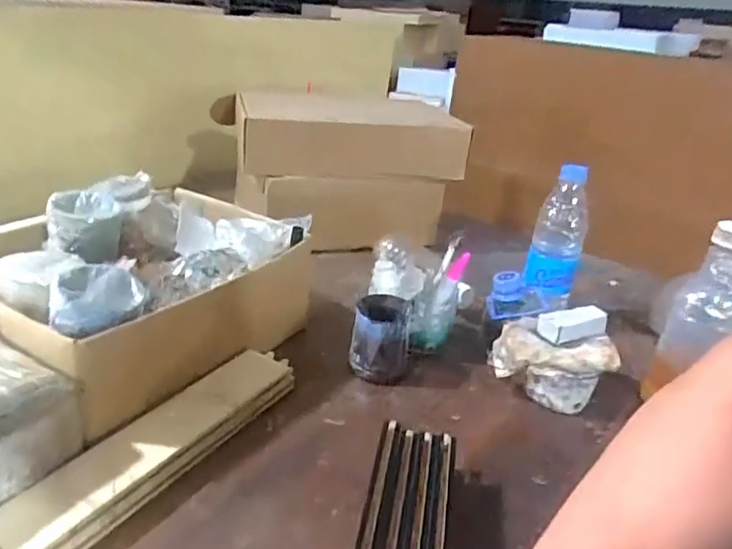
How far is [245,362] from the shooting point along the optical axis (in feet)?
1.915

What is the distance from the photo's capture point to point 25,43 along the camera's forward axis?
98.0cm

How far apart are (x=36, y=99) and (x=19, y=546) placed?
0.929 metres

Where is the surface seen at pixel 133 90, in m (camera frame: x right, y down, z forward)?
(-0.450, -0.355, 1.086)

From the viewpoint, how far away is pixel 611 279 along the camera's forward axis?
35.91 inches

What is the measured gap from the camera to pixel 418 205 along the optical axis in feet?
3.161

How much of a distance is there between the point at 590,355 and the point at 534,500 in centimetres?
15.4

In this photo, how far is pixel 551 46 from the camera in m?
2.036

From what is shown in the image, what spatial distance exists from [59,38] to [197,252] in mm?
674

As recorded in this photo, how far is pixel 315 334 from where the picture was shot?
724 mm

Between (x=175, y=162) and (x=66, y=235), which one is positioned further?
(x=175, y=162)

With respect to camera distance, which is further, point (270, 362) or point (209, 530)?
point (270, 362)

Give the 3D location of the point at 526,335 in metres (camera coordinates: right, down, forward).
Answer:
(0.166, 0.064, 0.618)

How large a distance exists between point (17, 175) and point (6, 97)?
0.157 meters

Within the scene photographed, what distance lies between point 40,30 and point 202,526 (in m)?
0.928

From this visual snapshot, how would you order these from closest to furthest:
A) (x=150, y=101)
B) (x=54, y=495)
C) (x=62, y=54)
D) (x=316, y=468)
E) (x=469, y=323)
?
(x=54, y=495)
(x=316, y=468)
(x=469, y=323)
(x=62, y=54)
(x=150, y=101)

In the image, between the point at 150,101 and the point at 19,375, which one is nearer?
the point at 19,375

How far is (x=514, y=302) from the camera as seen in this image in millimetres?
688

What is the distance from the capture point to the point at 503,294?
2.252ft

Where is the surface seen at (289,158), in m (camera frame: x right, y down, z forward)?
(-0.117, -0.176, 0.866)

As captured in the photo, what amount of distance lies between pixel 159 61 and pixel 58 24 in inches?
7.21

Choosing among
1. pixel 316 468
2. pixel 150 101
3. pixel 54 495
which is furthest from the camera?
pixel 150 101

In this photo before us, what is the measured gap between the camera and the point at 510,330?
62.2 centimetres
